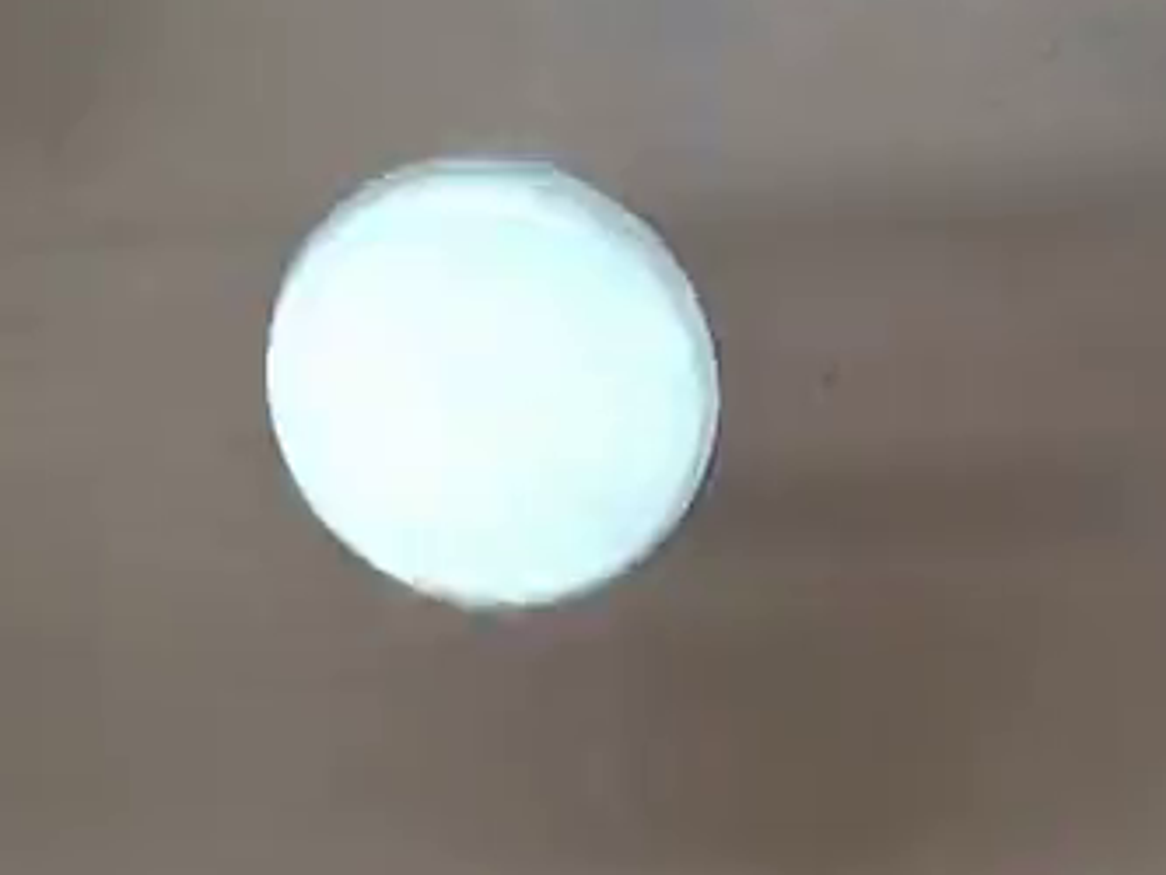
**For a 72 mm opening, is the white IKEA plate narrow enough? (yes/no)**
no

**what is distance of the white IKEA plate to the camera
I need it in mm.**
522 mm

